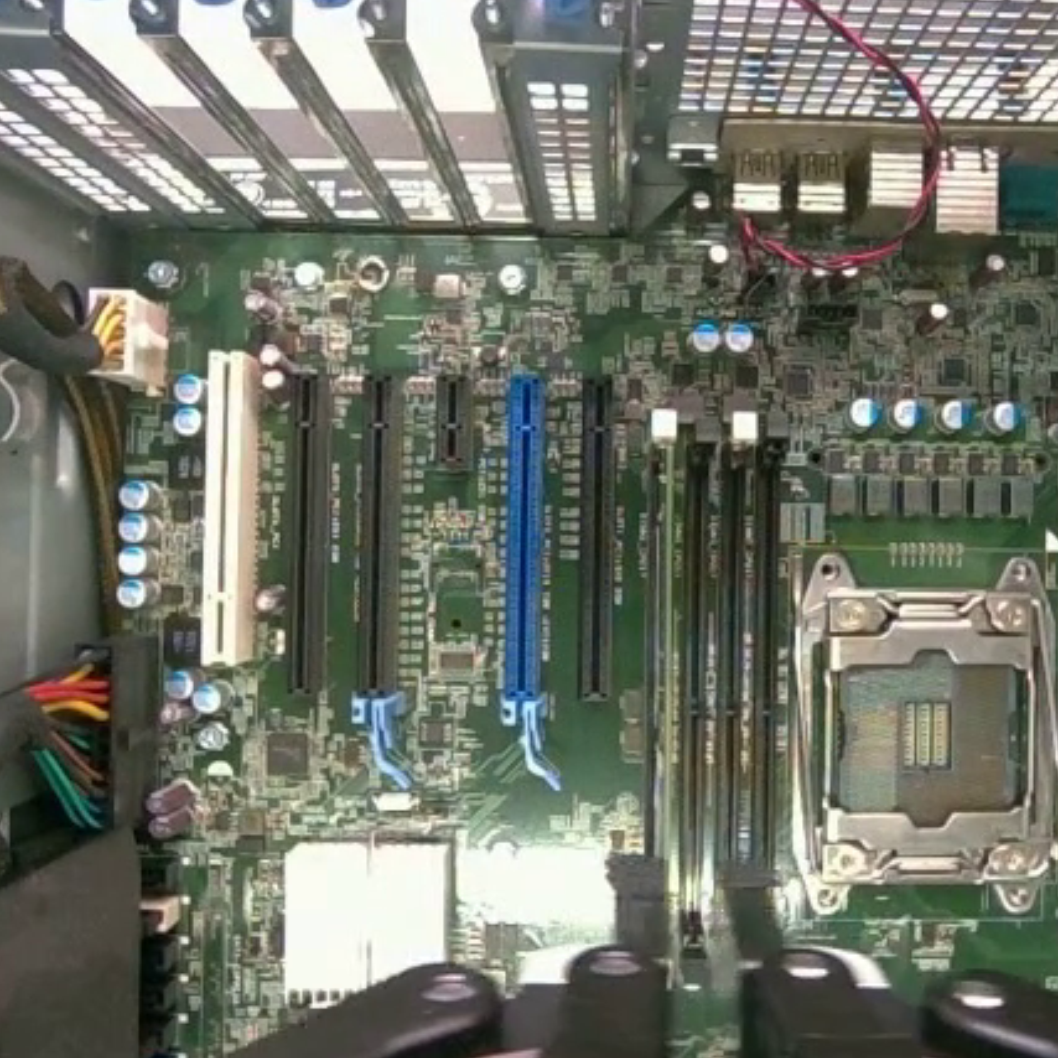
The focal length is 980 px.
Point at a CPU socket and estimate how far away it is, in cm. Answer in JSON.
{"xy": [927, 734], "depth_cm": 28.1}
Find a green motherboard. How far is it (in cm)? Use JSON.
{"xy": [652, 432], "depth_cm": 26.6}
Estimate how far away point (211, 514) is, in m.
0.265
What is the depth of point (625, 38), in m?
0.176
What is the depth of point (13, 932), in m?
0.201
